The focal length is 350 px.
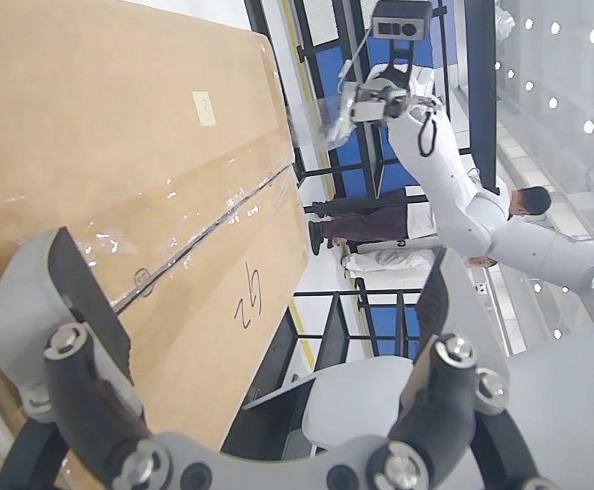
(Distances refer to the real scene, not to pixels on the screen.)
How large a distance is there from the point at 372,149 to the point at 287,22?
2.200m

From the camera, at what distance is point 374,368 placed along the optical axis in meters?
0.595

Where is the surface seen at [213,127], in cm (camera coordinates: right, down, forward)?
(-5.1, -7.3, 20.6)

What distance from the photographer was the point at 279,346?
1.962 metres

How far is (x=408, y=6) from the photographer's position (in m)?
0.398

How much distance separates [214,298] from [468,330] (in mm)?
142

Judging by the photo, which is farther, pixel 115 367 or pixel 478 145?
pixel 478 145

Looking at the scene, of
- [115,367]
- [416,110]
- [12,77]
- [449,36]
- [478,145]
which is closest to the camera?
[115,367]

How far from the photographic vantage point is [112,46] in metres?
0.132

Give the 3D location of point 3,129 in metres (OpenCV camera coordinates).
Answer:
(-0.086, -0.034, 0.091)

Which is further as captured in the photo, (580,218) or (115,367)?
(580,218)

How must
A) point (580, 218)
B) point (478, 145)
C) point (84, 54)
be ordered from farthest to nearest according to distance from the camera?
point (580, 218) → point (478, 145) → point (84, 54)

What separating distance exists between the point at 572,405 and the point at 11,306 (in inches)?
21.02

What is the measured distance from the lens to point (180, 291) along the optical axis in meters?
0.169

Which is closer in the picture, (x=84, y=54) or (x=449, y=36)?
(x=84, y=54)

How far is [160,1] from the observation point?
40.9 centimetres

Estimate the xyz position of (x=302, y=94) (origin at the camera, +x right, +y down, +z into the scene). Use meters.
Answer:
(0.045, -1.322, 2.997)

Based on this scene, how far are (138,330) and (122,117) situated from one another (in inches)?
3.55

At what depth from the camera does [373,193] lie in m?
1.134

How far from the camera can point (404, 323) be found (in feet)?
5.830

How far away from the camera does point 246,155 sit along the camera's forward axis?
248 mm

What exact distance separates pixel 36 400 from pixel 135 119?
0.117 m

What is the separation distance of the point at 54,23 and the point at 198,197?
0.099 meters
